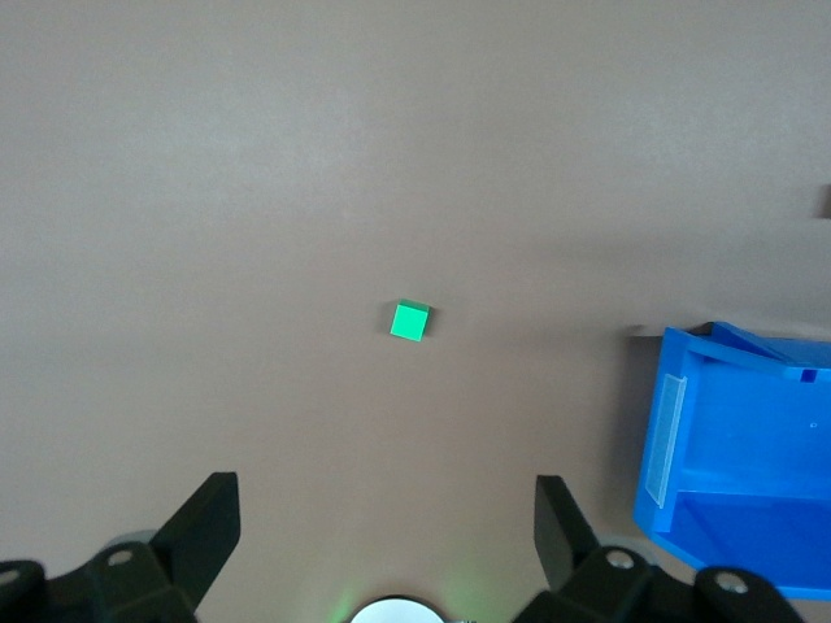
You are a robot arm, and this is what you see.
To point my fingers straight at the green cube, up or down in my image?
up
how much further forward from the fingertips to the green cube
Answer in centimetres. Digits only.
39.9
